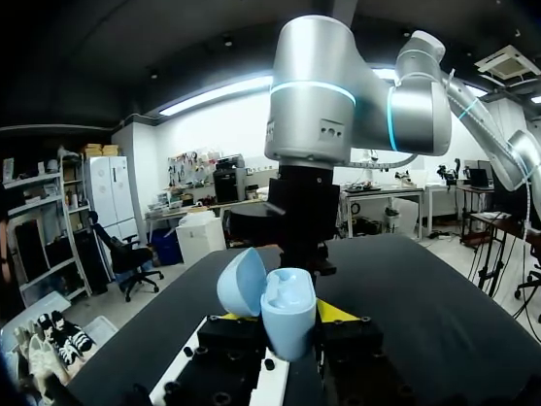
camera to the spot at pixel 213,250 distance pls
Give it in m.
2.224 m.
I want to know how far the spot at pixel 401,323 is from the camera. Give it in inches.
8.4 in.
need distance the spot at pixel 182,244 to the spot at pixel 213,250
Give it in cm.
41.0 cm.
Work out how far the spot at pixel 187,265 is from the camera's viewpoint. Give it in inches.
90.3 in.
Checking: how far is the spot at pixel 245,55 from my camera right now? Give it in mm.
2501 mm.
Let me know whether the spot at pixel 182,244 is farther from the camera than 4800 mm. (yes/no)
No.
